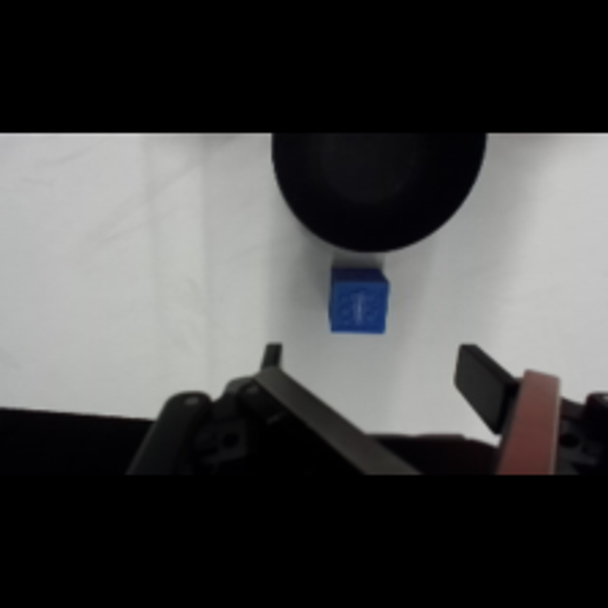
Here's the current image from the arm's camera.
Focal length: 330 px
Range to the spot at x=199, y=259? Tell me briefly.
Maybe 36.7 centimeters.

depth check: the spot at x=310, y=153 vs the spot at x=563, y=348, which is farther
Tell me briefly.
Probably the spot at x=563, y=348.

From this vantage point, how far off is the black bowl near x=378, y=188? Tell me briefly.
Approximately 33.3 centimeters.

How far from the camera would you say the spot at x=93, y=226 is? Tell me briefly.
About 35.9 centimeters from the camera.

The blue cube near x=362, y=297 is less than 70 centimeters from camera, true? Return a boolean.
True

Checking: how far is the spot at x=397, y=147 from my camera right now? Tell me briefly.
That's 31.9 centimeters.

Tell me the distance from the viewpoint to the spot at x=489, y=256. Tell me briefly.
Close to 35.5 centimeters.

